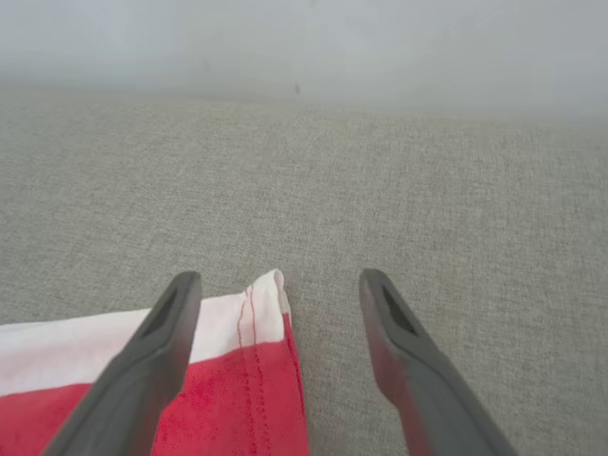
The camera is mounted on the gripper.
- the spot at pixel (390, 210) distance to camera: 193 mm
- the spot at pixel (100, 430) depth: 62 mm
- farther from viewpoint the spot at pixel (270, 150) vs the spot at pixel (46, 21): the spot at pixel (46, 21)
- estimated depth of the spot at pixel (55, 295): 182 mm
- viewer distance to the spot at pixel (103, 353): 157 mm
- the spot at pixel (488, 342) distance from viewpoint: 148 mm
